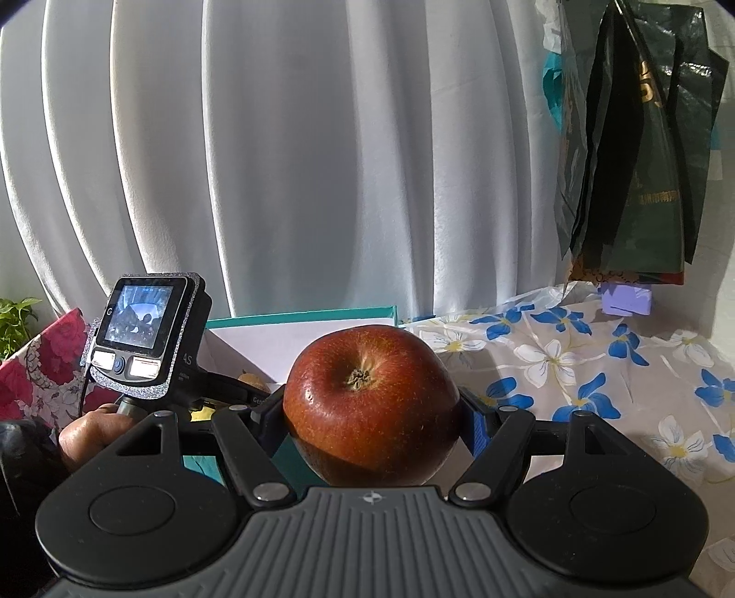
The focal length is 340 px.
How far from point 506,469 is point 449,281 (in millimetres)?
527

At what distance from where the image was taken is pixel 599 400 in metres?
0.32

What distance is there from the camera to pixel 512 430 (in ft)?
0.26

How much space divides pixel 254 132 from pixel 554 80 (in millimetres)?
447

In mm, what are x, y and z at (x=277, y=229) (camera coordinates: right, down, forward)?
(-145, -122, 503)

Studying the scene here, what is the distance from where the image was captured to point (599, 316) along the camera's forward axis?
50.2cm

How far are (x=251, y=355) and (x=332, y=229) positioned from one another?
22.8 centimetres

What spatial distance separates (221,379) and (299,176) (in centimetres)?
35.2

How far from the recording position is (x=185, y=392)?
7.47 inches

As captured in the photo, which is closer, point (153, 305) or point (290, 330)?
point (153, 305)

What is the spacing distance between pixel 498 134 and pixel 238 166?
1.293ft

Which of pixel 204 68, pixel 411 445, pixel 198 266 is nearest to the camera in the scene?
pixel 411 445

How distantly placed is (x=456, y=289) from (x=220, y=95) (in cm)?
48.9

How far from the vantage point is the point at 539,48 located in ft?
1.25

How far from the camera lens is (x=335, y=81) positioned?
0.42 meters

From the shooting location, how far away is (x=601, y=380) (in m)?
0.35

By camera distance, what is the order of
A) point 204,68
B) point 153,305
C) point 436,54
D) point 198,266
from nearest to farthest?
point 153,305
point 204,68
point 436,54
point 198,266

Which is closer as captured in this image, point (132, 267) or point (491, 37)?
point (491, 37)

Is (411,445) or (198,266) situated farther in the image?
(198,266)

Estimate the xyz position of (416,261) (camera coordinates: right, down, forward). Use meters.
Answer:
(0.073, -0.079, 0.559)

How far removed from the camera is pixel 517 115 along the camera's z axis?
17.60 inches

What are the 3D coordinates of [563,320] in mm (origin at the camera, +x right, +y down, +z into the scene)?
(323, 19, 514)

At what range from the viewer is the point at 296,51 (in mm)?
389
